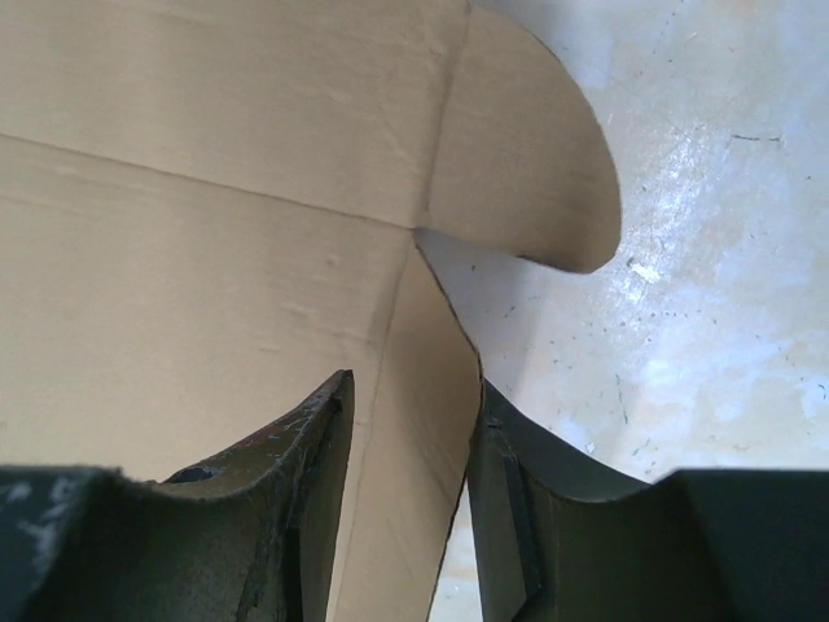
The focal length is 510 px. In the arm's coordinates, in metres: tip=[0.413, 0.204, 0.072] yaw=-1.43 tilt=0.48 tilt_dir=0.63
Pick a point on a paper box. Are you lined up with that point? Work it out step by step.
Paper box: pixel (223, 167)
Spot straight below the gripper: (422, 340)
Offset right in the picture ~ -0.068 m
Offset up in the picture ~ 0.053 m
Picture right, in the arm's axes = (cos(yaw), sin(yaw)) = (cos(-1.43), sin(-1.43)) = (0.140, -0.990)
Picture up, in the arm's axes = (-sin(yaw), cos(yaw)) = (0.990, 0.140)
Move = offset right * picture right + offset up * picture up = -0.068 * (0.140, -0.990) + 0.053 * (0.990, 0.140) = (0.043, 0.075) m
Goal = tip + move = (0.413, 0.204) + (0.043, 0.075) = (0.456, 0.279) m
Distance to move = sqrt(0.043**2 + 0.075**2) = 0.086 m
Lined up (within 0.02 m)? 0.086 >= 0.02, so no
